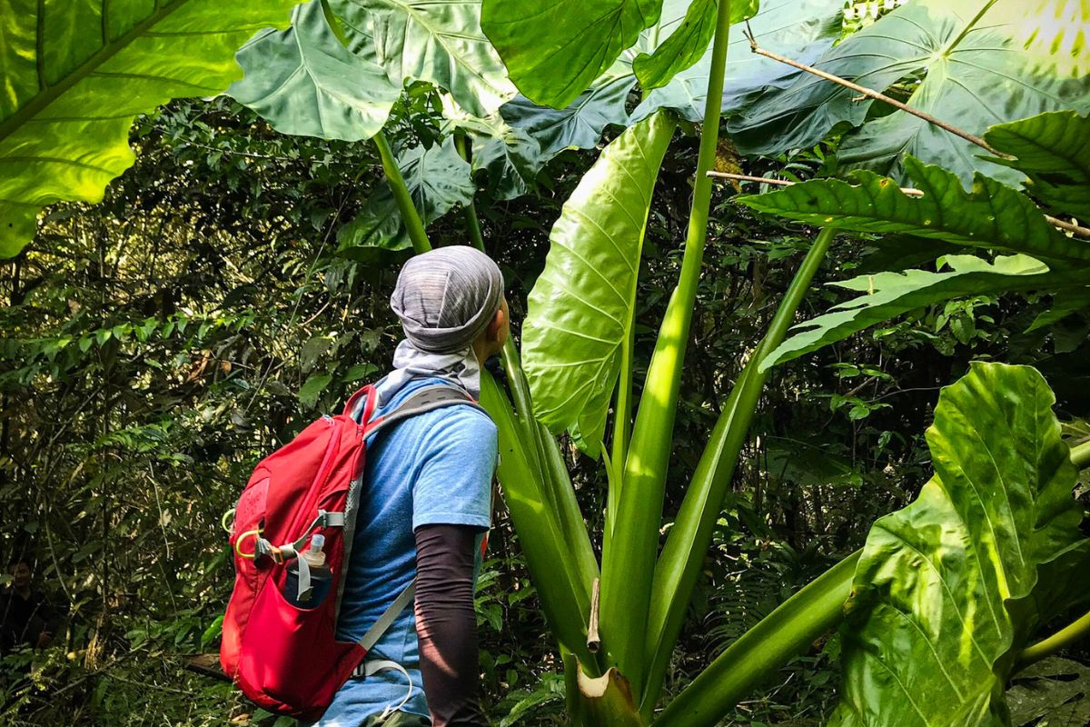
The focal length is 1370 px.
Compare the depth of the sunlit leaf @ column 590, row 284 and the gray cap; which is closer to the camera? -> gray cap
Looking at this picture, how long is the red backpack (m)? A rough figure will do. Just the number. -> 0.5
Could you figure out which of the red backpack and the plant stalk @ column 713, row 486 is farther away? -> plant stalk
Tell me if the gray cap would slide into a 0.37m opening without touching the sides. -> Yes
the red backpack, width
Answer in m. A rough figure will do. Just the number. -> 0.3
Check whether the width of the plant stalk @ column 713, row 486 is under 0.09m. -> Yes
